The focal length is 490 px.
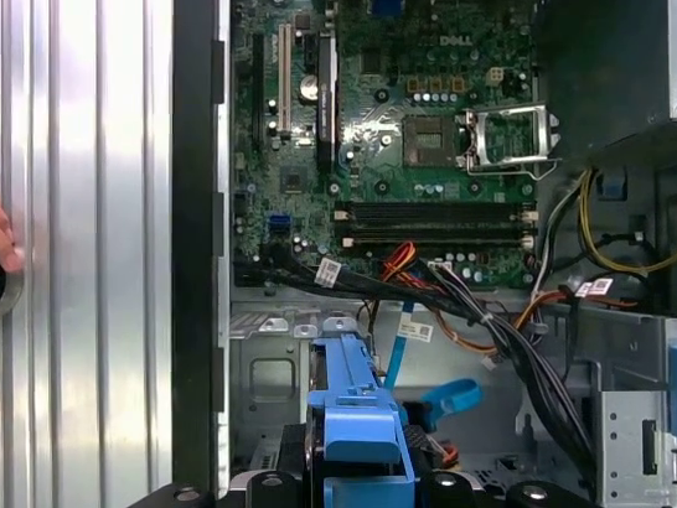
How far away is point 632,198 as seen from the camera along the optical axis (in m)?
0.419

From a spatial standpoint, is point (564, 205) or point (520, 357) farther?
point (564, 205)

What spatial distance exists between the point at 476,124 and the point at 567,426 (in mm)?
232

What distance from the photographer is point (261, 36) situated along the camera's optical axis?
391mm

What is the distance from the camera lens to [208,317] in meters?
0.233

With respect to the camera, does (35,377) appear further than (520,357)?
Yes

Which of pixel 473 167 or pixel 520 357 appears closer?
pixel 520 357

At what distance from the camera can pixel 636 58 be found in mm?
294

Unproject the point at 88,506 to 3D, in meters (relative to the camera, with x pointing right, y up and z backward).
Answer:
(-0.208, -0.210, -0.396)

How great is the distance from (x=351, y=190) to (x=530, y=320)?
171 millimetres

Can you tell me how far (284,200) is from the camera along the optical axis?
39.2 cm

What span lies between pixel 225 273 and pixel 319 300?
0.554 ft

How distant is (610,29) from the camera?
12.53 inches

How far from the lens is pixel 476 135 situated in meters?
0.396

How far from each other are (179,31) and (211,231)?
9.8cm

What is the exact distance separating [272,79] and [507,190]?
0.686ft

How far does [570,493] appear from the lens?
0.358 feet

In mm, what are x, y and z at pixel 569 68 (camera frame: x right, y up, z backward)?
(169, 136, -365)

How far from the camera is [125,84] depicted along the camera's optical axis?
0.406 m

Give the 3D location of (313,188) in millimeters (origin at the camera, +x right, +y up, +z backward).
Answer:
(-21, 52, -394)

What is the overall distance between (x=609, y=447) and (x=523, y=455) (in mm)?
172
